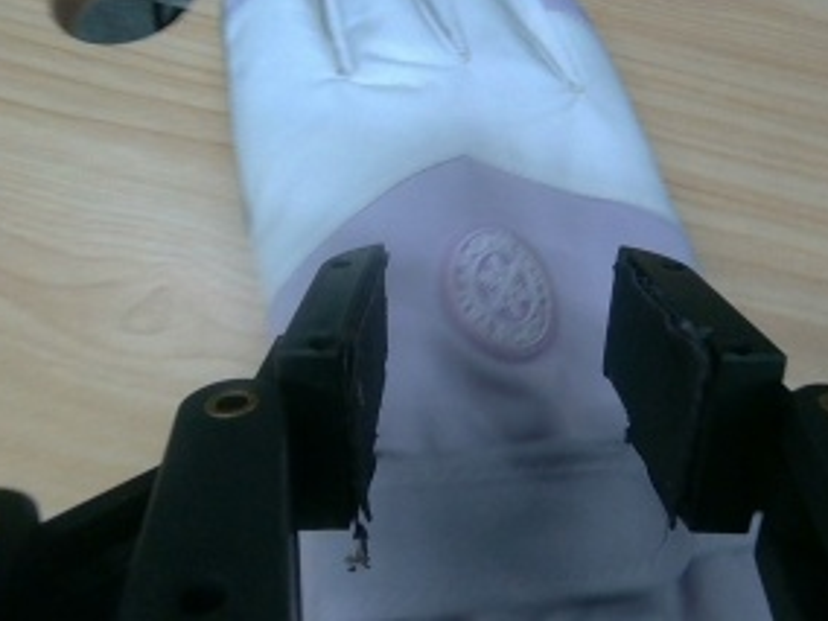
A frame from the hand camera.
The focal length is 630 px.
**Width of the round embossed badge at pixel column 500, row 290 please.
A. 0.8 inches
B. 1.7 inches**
A

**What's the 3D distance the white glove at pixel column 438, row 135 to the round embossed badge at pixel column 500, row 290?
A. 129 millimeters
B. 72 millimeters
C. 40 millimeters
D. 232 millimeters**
C

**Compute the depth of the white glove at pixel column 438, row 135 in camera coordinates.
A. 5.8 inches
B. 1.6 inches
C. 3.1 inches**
A

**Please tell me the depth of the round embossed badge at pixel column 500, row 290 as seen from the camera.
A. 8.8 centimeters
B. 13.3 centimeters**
B

